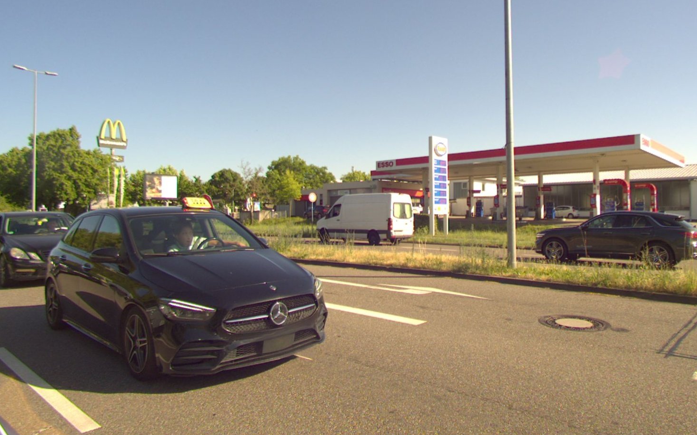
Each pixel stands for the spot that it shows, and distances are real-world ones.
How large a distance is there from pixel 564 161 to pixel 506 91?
97.7ft

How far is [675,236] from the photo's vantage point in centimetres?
1240

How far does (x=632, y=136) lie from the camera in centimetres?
2961

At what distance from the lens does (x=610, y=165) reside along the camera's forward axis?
39775mm

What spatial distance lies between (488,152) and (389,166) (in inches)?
411

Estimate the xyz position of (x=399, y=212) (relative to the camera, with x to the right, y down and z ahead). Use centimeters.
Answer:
(249, -25, 2269)

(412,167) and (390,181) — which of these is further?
(390,181)

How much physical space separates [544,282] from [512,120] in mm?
3290

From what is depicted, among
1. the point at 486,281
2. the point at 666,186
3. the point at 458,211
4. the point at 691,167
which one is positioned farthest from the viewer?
the point at 458,211

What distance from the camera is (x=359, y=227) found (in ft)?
80.2

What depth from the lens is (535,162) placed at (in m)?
37.7

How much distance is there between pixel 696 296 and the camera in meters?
6.81

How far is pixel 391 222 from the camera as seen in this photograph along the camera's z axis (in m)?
23.0

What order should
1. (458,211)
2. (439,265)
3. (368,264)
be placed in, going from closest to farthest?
(439,265) → (368,264) → (458,211)

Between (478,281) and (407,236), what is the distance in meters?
13.1

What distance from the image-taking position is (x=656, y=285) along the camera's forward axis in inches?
290

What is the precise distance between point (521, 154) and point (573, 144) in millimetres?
3973

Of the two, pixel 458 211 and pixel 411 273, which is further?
pixel 458 211

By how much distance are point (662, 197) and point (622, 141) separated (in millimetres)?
23819

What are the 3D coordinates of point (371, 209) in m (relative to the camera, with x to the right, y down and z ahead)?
(1.19, -0.40, 23.98)

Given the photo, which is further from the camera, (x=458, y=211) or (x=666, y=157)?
(x=458, y=211)

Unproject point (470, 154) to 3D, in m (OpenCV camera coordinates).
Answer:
(10.06, -5.02, 38.28)

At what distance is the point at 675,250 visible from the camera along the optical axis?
1238 centimetres
